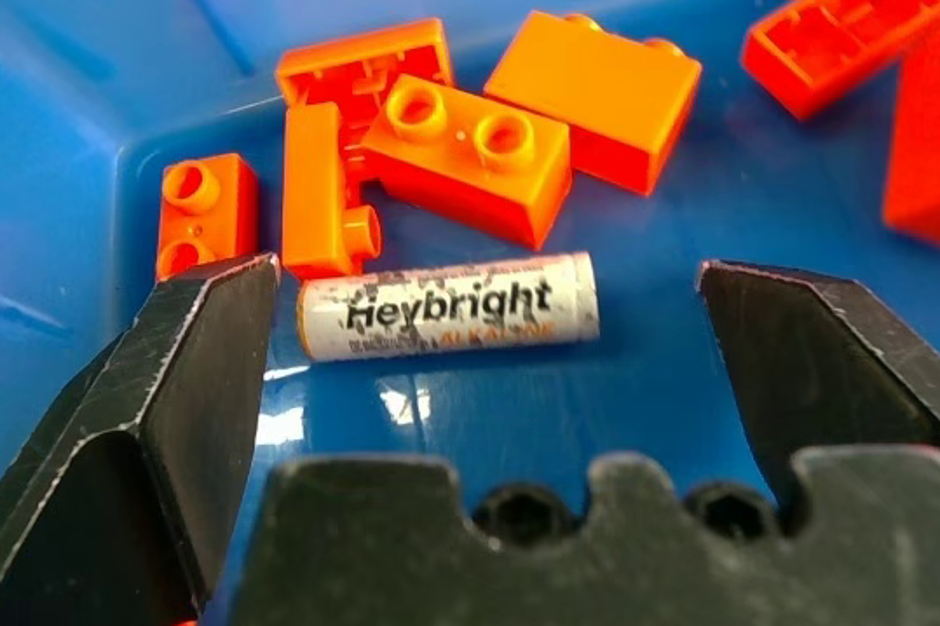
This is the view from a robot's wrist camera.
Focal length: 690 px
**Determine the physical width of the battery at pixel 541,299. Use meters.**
About 0.014 meters.

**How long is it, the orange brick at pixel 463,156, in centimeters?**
About 3.9 centimeters.

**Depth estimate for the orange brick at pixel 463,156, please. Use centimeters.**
About 12.2 centimeters.

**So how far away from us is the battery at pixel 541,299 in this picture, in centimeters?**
About 11.9 centimeters.

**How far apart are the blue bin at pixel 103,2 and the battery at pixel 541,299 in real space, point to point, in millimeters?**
About 98 millimeters.

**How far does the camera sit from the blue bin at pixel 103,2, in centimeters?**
About 12.8 centimeters.

